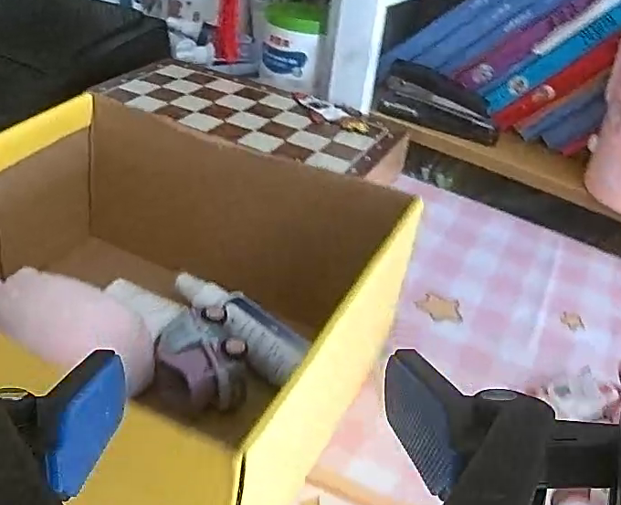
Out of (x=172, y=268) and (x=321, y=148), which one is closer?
(x=172, y=268)

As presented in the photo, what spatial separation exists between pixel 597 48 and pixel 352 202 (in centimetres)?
37.4

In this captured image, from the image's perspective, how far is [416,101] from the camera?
0.676 meters

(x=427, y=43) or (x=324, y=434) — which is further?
(x=427, y=43)

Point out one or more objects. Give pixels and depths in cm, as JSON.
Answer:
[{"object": "pink checked table", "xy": [532, 298], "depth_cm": 51.9}]

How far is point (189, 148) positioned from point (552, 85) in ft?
1.315

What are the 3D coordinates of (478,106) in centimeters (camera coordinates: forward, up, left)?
(65.5, 14.3, -16.8)

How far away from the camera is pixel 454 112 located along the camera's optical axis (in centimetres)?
66.8

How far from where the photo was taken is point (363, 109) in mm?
665

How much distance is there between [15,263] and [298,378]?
26.0cm

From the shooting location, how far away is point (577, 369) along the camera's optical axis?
0.456m

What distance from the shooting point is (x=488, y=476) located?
0.245 ft

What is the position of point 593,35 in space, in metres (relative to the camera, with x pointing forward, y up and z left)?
(0.600, 0.205, -0.279)

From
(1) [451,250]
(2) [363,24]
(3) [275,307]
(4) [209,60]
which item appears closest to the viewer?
(3) [275,307]

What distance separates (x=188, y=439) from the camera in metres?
0.215

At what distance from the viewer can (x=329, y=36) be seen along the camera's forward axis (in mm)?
723

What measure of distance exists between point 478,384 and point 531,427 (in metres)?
0.357

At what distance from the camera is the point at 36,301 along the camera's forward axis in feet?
1.076
